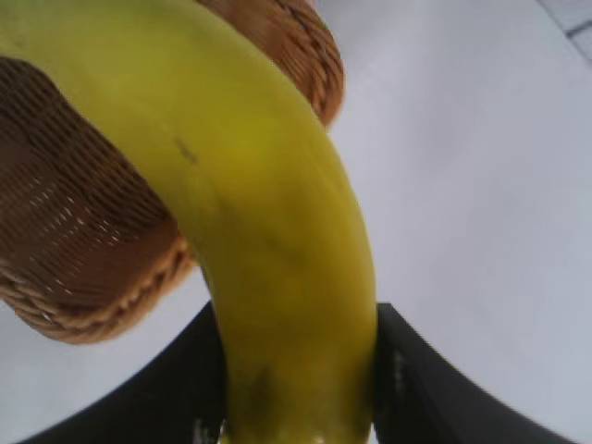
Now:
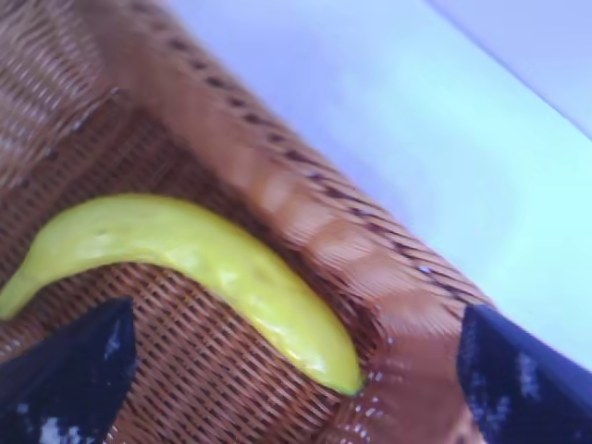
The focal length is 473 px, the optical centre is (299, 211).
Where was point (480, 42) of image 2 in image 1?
out of view
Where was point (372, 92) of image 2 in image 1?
out of view
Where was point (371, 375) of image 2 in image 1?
hidden
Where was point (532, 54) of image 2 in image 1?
out of view
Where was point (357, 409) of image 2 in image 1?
hidden
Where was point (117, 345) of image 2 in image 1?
on the gripper
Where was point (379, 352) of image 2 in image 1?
hidden
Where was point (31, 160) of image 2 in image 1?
out of view
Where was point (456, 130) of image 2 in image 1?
out of view
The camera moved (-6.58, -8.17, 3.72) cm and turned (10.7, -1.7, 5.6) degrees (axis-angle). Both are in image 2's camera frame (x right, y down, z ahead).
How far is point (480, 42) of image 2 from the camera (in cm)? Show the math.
Match in image 1: out of view, so can't triangulate
Depth ≈ 31.9 cm
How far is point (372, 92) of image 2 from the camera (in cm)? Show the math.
Match in image 1: out of view, so can't triangulate
Depth ≈ 31.6 cm
